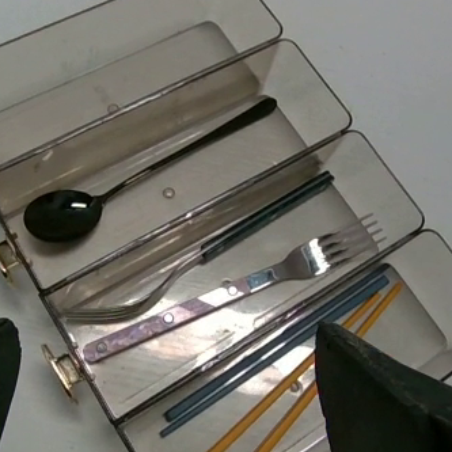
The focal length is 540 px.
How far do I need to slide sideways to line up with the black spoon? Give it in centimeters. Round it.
Left: 7 cm.
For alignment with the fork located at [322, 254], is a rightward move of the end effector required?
Yes.
